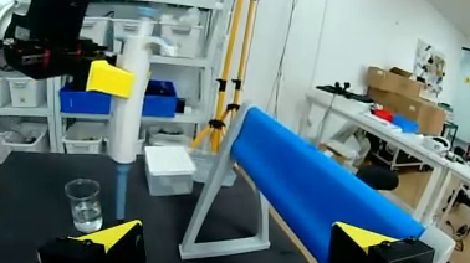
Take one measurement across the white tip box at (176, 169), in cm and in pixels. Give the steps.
Physical size ≈ 11.2 cm
Endpoints: (145, 171), (195, 168)
Size in the image = sqrt((195 - 145)^2 + (171 - 168)^2) = 50 px
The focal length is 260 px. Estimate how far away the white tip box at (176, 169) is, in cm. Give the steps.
Distance = focal length * physical size / size in the image = 260 * 11.2 / 50 = 58.2 cm
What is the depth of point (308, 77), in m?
2.793
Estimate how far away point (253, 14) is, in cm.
195.0
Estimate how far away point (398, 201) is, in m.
1.868
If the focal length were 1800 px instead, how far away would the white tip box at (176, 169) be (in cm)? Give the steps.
Distance = focal length * physical size / size in the image = 1800 * 11.2 / 50 = 403.2 cm
